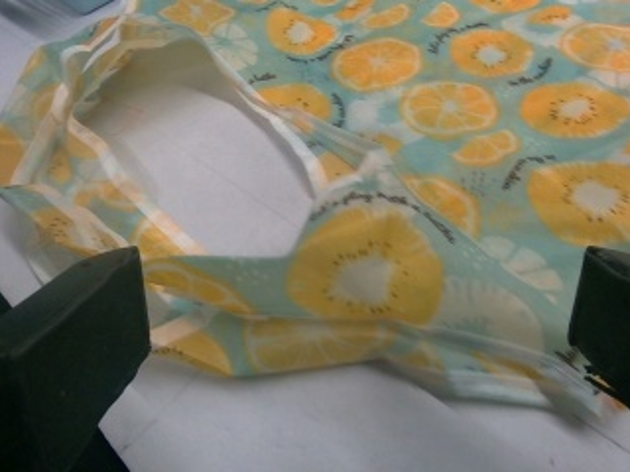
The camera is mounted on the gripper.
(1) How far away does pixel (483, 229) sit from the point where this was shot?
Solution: 17.4 cm
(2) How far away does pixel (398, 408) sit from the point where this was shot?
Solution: 14.4 cm
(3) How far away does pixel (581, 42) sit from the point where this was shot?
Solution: 24.1 cm
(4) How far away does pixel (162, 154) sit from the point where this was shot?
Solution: 23.2 cm
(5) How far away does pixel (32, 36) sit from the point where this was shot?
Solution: 33.1 cm
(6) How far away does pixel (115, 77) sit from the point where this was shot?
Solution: 27.9 cm
